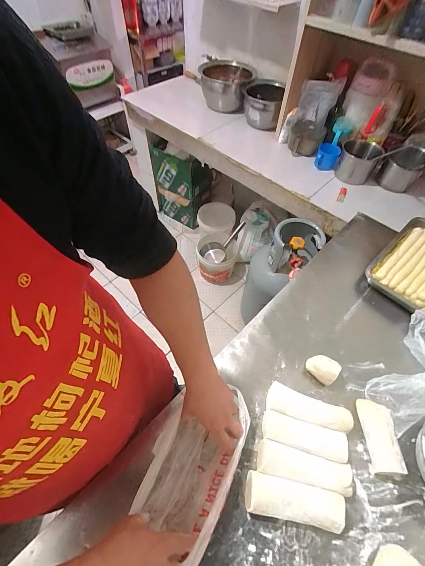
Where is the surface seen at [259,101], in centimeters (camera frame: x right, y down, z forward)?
(21.1, -80.9, 119.4)

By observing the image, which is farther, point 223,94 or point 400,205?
point 223,94

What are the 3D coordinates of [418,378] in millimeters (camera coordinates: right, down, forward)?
(437, 203, 568)

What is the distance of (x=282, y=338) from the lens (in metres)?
0.664

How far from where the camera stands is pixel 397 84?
982mm

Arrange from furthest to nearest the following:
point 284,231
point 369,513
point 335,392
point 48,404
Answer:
point 284,231 → point 335,392 → point 369,513 → point 48,404

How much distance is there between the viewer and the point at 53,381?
0.271 m

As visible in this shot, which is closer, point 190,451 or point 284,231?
point 190,451

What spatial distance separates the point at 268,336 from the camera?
0.662 m

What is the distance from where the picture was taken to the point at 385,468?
494 mm

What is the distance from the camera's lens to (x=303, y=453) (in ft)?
1.626

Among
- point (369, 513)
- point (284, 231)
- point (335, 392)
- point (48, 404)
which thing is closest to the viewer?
point (48, 404)

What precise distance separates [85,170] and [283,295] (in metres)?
0.594

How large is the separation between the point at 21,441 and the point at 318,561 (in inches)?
19.79

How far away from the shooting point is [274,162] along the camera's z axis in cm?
132.0

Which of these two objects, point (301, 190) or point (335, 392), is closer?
point (335, 392)

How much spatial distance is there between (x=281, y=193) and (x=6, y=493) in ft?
3.744

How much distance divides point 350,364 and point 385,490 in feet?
0.780

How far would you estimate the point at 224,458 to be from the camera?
50.8 centimetres

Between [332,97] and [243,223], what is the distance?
71.2cm

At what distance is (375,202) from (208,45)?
128.6 centimetres

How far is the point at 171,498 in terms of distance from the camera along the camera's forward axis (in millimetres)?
460

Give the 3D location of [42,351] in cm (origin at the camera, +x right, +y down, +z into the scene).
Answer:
(-15.3, 6.1, 24.0)
